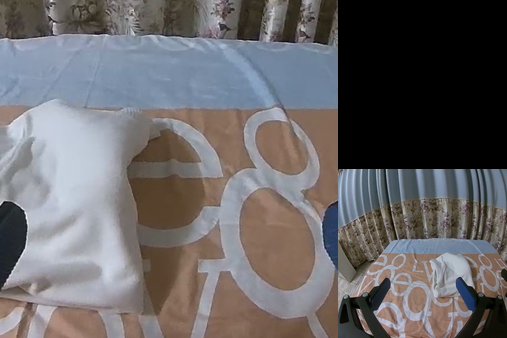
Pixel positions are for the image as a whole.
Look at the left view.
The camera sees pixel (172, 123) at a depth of 0.499 metres.
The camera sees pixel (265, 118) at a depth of 0.509 metres.
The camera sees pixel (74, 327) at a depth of 0.291 metres.
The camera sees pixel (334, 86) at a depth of 0.572 metres.
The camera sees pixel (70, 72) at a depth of 0.588 metres.
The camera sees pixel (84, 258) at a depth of 0.315 metres.
